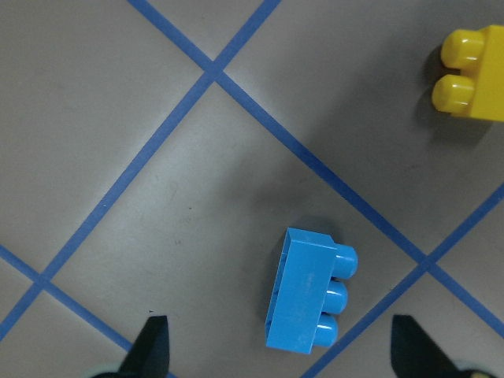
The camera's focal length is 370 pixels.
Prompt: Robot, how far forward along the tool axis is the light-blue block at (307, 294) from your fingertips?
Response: Approx. 0.126 meters.

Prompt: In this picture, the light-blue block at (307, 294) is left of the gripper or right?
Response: Right.

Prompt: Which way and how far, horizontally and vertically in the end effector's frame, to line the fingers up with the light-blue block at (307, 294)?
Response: Right: 0.029 meters, down: 0.040 meters.

